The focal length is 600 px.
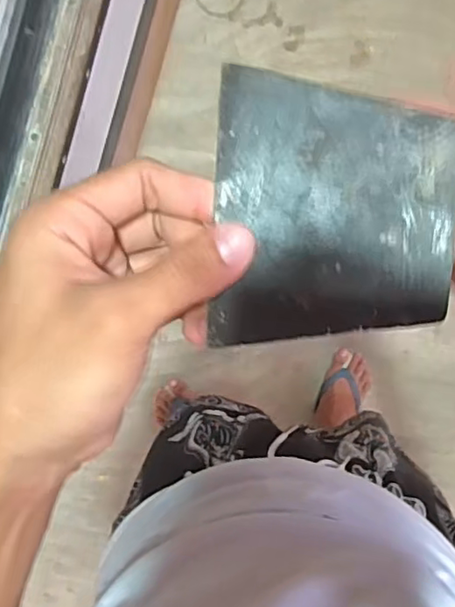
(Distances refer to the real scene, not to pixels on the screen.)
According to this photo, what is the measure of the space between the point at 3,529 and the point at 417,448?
1290 millimetres

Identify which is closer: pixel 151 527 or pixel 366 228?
pixel 366 228

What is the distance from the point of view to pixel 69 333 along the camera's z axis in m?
0.219

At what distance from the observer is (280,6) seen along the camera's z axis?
1.473 meters

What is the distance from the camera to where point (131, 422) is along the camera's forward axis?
4.733 feet

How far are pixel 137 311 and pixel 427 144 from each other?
12.5 cm

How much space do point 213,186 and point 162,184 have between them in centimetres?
2.0

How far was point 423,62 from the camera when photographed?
1446 millimetres

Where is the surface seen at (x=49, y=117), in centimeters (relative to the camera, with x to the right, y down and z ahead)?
(-23.0, -24.0, 86.5)

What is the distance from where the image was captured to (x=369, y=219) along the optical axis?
0.775ft

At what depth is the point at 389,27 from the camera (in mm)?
1446

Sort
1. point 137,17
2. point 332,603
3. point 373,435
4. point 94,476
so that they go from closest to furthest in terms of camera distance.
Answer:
point 332,603
point 373,435
point 137,17
point 94,476

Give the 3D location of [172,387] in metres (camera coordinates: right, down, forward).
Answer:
(-0.123, 0.199, 1.415)

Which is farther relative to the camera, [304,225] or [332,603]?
[332,603]

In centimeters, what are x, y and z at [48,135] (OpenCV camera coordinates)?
(-23.3, -21.8, 86.7)

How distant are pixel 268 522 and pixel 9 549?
201 mm

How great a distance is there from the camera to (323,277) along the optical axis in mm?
240

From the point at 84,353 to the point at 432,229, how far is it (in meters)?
0.138

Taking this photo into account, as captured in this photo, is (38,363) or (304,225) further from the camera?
(304,225)

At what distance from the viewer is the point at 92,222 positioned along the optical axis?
24.4cm

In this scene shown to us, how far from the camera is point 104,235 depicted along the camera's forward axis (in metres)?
0.249

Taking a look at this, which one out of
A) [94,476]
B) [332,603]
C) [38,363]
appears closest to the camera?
[38,363]

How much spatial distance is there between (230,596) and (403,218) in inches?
9.30
